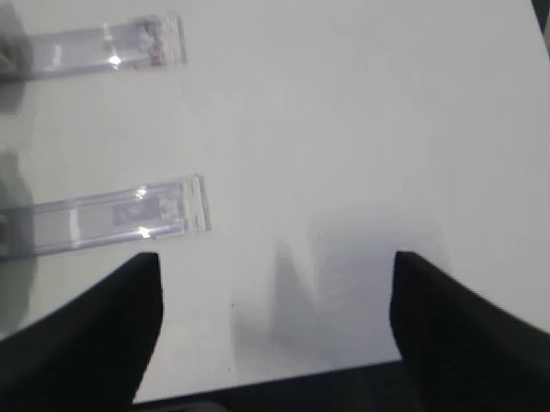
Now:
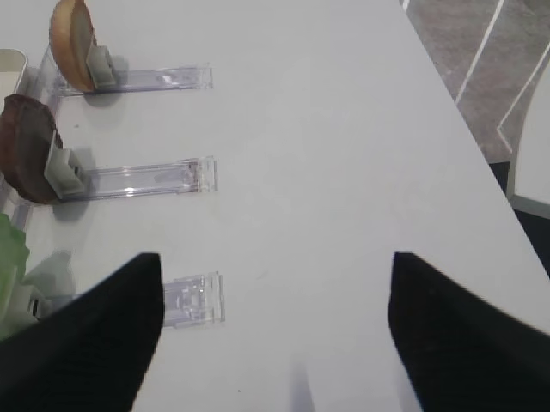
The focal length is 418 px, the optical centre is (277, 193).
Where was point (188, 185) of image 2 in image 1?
[148, 56]
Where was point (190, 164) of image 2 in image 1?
[146, 24]
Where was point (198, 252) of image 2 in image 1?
[172, 148]
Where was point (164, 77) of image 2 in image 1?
out of view
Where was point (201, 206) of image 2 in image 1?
[168, 85]
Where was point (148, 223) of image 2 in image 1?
[104, 112]
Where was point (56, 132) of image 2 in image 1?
out of view
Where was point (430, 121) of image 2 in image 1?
out of view
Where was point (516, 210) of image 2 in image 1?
out of view
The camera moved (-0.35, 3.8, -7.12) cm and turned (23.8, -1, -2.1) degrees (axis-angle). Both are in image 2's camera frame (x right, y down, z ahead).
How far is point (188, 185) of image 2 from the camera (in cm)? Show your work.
In image 1: (148, 56)
Lens distortion: small
Corrected for the turn = (148, 56) rotated by (-23.8, 1, 2.1) degrees = (164, 230)
Shift in y = 230 - 185 = 45 px
Pixels from centre = 230 - 193 = 37 px
Depth = (focal length * move down - pixels from centre * move ahead) / shift = (418 * 3.8 - 37 * (-7.12)) / 45 = (1588.4 - (-263.44)) / 45 = 1851.84 / 45 = 41.2 cm
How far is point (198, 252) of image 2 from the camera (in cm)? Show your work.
In image 1: (172, 148)
Lens distortion: small
Corrected for the turn = (172, 148) rotated by (-23.8, 1, 2.1) degrees = (174, 322)
Shift in y = 322 - 252 = 70 px
Pixels from centre = 322 - 193 = 129 px
Depth = (focal length * move down - pixels from centre * move ahead) / shift = (418 * 3.8 - 129 * (-7.12)) / 70 = (1588.4 - (-918.48)) / 70 = 2506.88 / 70 = 35.8 cm
